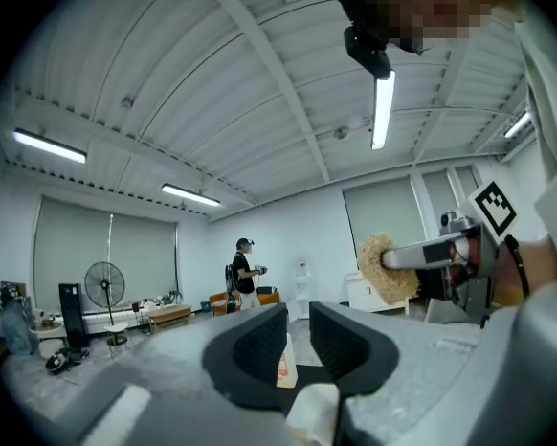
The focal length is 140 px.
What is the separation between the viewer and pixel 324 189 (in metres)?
2.94

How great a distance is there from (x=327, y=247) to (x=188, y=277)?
3.53 metres

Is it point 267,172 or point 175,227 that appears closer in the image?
point 267,172

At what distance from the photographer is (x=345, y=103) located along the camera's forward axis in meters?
1.28

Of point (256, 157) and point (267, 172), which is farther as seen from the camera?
point (267, 172)

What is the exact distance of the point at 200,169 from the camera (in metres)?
2.22

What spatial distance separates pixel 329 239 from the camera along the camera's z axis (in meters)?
2.72

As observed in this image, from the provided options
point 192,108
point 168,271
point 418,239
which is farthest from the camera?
point 168,271

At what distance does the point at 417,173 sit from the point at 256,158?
10.076 ft

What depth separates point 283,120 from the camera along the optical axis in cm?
153.1

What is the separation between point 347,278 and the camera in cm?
207.0

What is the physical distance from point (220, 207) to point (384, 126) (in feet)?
12.64

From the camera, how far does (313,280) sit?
2.70 m

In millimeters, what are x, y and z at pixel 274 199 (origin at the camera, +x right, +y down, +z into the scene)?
(-99, -528, 3227)

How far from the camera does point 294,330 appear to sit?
201.2cm

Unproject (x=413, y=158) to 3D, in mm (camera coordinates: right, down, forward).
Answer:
(2514, -1269, 1932)

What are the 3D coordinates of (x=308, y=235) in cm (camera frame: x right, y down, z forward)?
(62.2, 26.8, 292.0)

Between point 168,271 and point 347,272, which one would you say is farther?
point 168,271

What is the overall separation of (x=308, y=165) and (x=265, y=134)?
1.02 metres

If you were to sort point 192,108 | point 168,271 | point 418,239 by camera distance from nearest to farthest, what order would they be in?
point 192,108 → point 418,239 → point 168,271

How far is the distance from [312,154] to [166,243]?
153.07 inches

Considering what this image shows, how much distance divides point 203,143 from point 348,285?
9.733 feet

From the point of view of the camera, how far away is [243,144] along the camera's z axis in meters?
1.88
